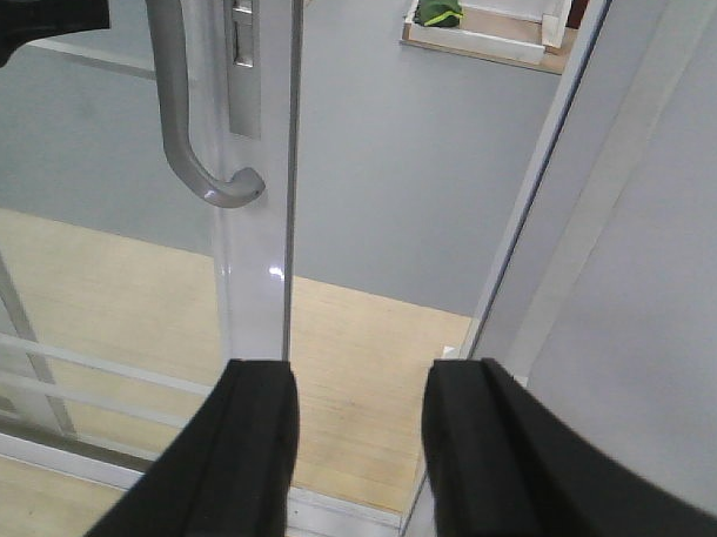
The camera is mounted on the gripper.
[INFO] distance camera to the surface at (428,266): 5.4 feet.
[INFO] the surface at (369,281) or the surface at (212,165) nearer camera: The surface at (212,165).
[INFO] the surface at (469,194) camera distance: 6.2 feet.
[INFO] the surface at (387,302) or the surface at (186,440) in front: The surface at (186,440).
[INFO] measured distance the surface at (428,266) to the surface at (469,194): 1.3 feet.
